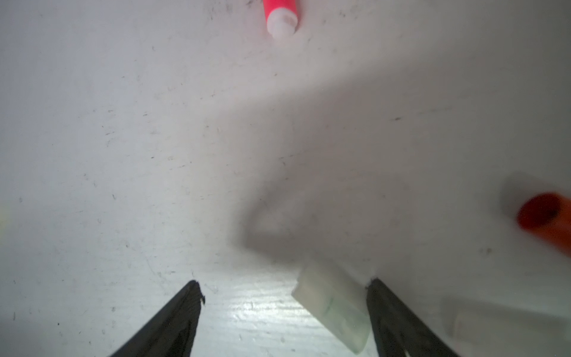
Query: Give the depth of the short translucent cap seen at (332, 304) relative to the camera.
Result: 103mm
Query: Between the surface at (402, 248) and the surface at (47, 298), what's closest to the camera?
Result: the surface at (402, 248)
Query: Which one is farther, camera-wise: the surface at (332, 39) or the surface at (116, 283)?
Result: the surface at (116, 283)
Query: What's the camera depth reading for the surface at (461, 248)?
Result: 85mm
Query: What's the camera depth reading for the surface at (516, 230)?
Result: 80mm
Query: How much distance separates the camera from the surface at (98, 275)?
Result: 151mm
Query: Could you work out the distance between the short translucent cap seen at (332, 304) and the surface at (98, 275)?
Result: 172mm
